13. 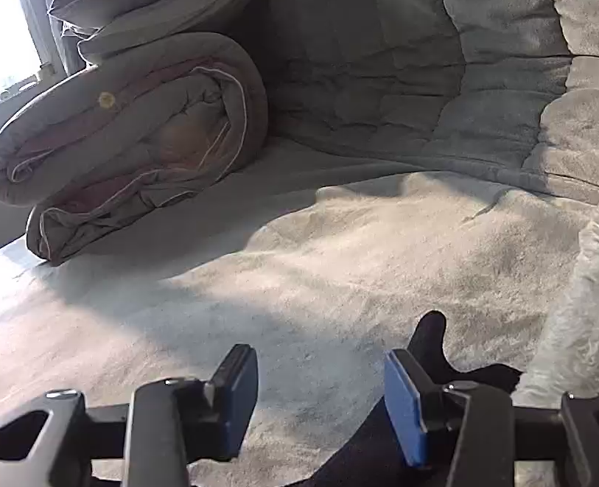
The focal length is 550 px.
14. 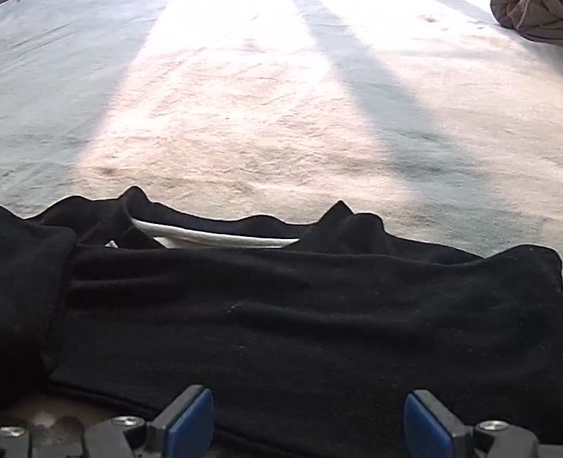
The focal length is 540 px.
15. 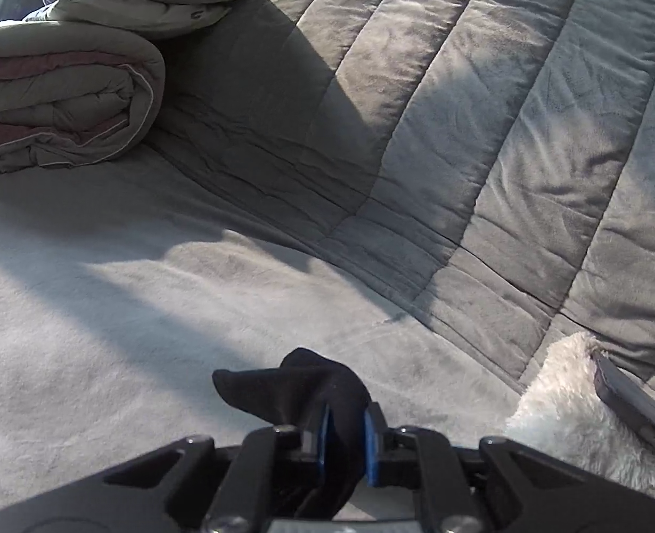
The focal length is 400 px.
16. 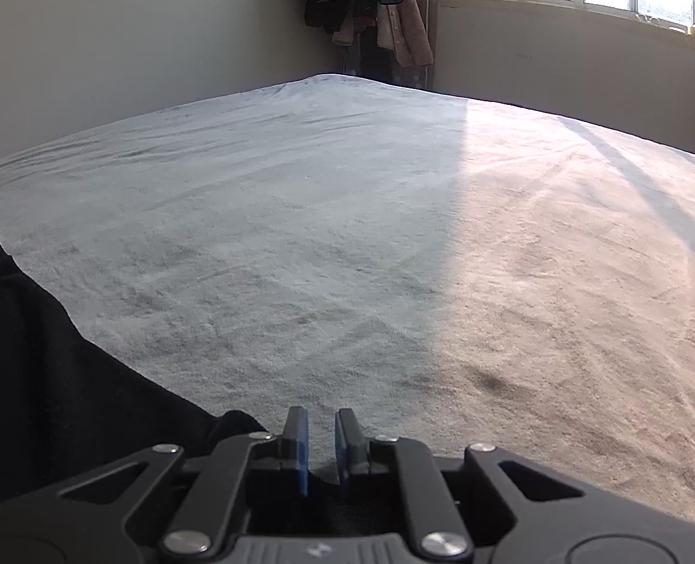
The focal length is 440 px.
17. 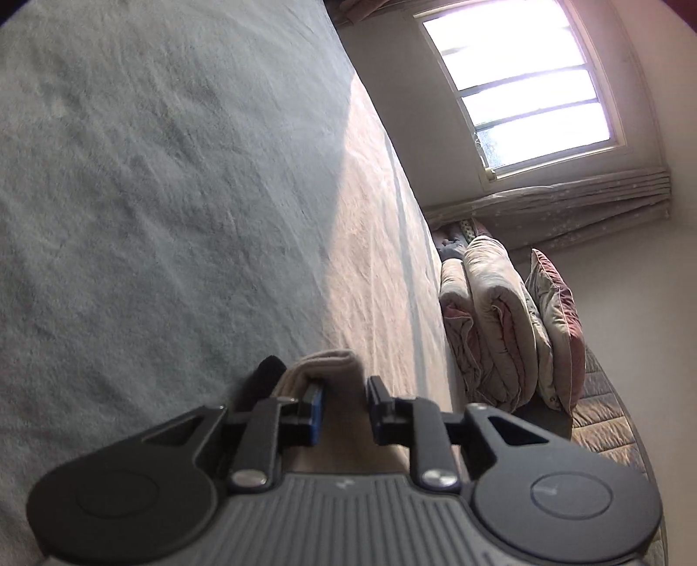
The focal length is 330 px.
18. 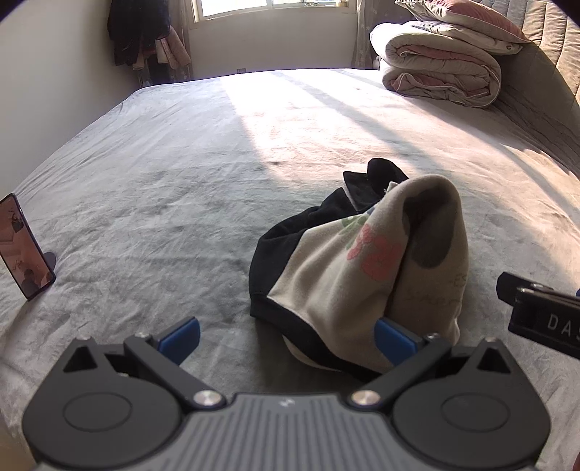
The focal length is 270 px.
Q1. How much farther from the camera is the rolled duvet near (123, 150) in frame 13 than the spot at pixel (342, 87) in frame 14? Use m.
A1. 0.334

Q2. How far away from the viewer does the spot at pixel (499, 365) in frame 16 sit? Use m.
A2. 0.206

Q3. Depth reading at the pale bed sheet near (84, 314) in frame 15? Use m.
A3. 0.292

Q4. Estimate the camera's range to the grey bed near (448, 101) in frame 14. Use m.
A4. 0.510

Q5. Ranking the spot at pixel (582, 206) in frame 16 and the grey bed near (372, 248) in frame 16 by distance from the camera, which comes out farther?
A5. spot at pixel (582, 206) in frame 16

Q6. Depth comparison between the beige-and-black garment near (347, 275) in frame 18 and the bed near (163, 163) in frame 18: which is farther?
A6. bed

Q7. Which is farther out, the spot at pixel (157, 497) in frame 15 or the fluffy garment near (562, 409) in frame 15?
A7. fluffy garment near (562, 409) in frame 15

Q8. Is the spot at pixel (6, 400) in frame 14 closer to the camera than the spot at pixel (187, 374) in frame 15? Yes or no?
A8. Yes.

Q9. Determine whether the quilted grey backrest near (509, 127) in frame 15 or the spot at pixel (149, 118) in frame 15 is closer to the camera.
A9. quilted grey backrest near (509, 127) in frame 15

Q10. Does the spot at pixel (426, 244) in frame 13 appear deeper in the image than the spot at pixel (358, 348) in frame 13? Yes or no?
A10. Yes.

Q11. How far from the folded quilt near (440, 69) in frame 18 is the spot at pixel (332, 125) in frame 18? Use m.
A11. 0.614

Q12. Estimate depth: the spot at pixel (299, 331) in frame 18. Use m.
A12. 0.205

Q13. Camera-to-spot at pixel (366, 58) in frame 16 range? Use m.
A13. 2.219

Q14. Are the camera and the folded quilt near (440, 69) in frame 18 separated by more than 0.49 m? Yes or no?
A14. Yes.

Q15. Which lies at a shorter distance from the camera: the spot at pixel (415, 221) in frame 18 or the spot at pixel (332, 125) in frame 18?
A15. spot at pixel (415, 221) in frame 18

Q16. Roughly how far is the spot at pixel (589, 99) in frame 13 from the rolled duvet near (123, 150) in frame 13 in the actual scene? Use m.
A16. 0.752

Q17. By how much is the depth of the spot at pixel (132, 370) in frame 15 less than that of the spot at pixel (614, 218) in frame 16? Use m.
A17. 0.135

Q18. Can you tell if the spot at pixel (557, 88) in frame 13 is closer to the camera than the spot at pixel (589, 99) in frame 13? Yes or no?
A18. No.

